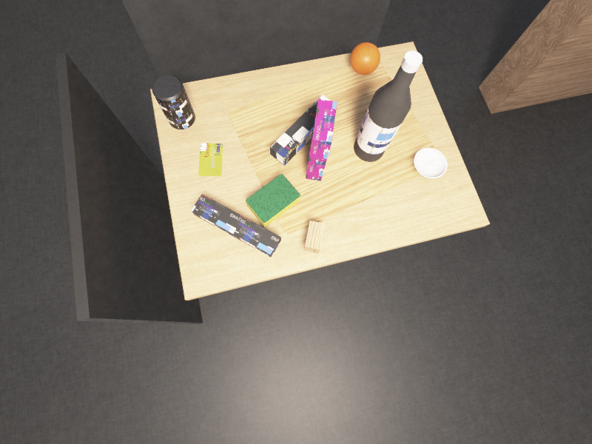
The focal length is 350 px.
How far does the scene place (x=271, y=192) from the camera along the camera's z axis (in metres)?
0.779

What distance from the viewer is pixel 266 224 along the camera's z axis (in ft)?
2.552

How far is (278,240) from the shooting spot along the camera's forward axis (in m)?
0.753

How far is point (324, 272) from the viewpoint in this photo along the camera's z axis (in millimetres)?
1541

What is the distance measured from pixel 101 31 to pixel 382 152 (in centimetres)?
181.5

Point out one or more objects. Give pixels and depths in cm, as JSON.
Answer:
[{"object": "sponge", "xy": [273, 200], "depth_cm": 77.3}, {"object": "bowl", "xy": [430, 163], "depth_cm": 85.3}, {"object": "block", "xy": [314, 237], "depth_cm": 75.0}, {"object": "box", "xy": [295, 135], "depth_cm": 82.0}]

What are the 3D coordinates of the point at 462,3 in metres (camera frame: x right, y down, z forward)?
(0.958, -1.256, 2.017)

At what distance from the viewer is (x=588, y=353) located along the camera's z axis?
1492 millimetres

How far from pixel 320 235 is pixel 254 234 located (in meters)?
0.141

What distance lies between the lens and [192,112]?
83.3cm

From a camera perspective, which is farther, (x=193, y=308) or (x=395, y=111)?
(x=193, y=308)

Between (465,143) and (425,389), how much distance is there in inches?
46.03

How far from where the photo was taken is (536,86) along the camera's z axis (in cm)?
164.3

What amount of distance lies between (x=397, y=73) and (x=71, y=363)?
61.38 inches

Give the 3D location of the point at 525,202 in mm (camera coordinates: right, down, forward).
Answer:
(1094, -94, 1678)

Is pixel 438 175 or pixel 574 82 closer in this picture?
pixel 438 175

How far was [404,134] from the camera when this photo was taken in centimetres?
87.7

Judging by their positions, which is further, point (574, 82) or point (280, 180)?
point (574, 82)
